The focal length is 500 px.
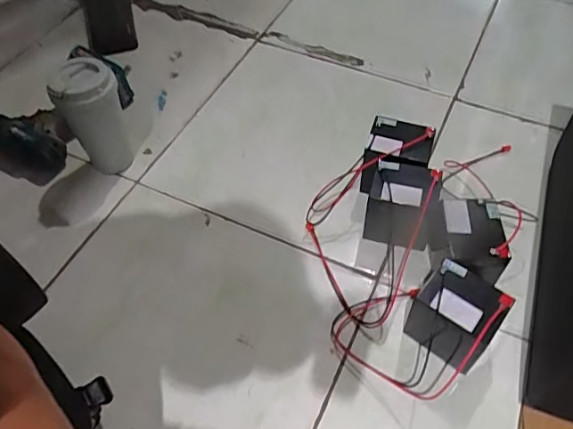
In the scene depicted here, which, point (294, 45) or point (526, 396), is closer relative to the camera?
point (526, 396)

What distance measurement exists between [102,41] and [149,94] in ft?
0.62

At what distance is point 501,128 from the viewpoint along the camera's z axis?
2.769ft

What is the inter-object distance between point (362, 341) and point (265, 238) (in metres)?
0.20

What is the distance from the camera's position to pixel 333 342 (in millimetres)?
625

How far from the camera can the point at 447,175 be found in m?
0.77

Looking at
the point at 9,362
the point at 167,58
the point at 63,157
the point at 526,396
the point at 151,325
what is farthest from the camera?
the point at 167,58

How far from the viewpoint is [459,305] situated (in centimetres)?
54.0

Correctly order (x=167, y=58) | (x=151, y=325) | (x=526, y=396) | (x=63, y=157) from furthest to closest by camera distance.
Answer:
(x=167, y=58)
(x=63, y=157)
(x=151, y=325)
(x=526, y=396)

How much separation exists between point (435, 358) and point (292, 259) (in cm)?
22.6

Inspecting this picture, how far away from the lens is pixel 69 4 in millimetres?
1010

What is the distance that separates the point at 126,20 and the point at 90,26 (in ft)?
0.23

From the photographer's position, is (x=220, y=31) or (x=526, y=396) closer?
(x=526, y=396)

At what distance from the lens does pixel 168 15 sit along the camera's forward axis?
100.0 cm

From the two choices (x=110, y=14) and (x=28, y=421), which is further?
(x=110, y=14)

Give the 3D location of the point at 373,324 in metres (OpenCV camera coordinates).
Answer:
(0.111, 0.139, 0.632)

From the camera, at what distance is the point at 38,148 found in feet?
2.51

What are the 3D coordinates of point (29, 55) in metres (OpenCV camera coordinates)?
(-0.502, -0.312, 0.982)

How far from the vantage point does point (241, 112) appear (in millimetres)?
967

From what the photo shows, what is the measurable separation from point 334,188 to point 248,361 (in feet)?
0.84

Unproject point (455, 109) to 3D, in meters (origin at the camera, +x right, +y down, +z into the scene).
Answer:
(0.296, -0.185, 0.857)

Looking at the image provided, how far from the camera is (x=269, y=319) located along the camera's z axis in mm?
650

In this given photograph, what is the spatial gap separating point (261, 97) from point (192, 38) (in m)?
0.17
